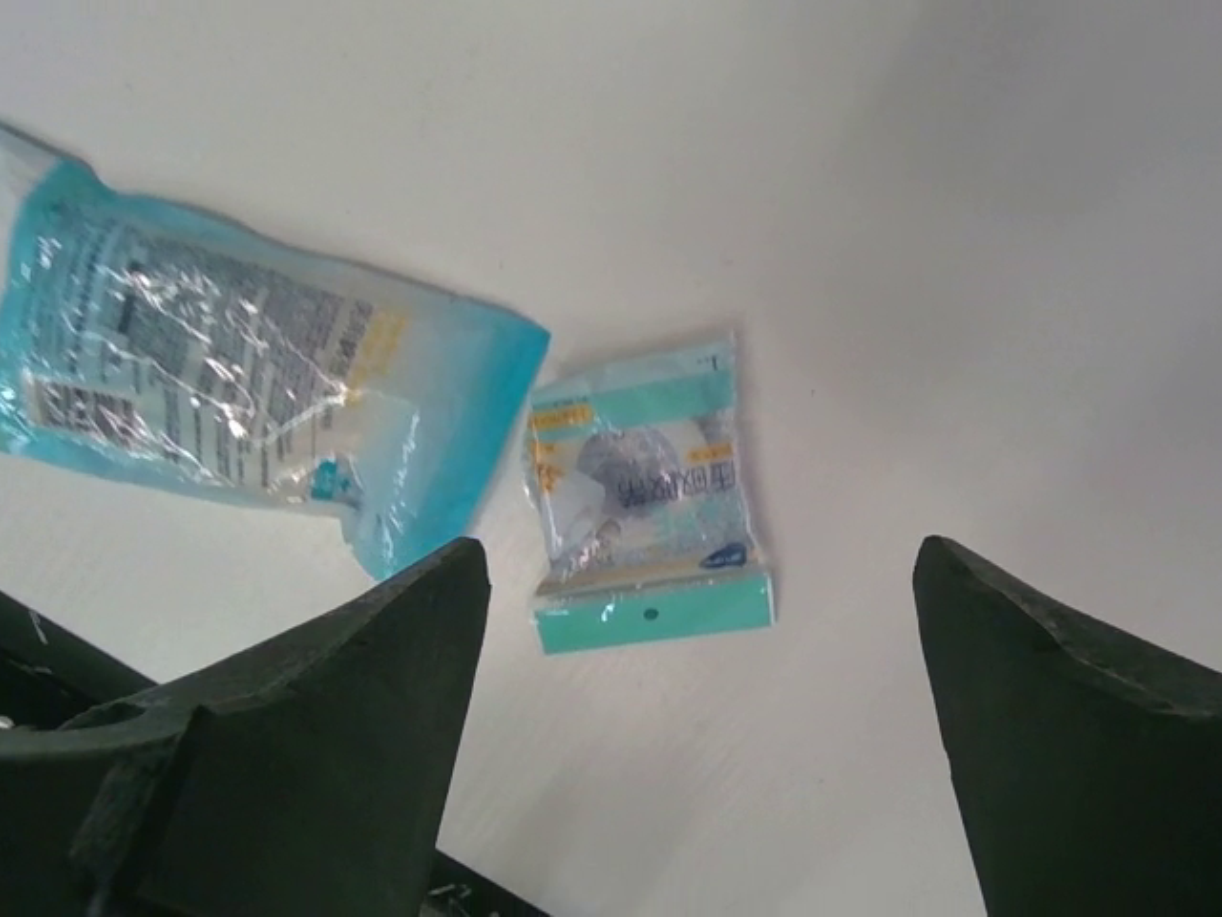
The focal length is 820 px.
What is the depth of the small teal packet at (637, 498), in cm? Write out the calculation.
Actual span ≈ 9.3 cm
Endpoints: (616, 361), (659, 639)
Span in the image = √((659 − 616)² + (639 − 361)²) = 281 px
Distance = focal length × actual span / span in the image = 820 × 9.3 / 281 = 27.1 cm
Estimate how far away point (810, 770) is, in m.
0.292
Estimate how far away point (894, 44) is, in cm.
23.5
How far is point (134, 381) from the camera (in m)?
0.239
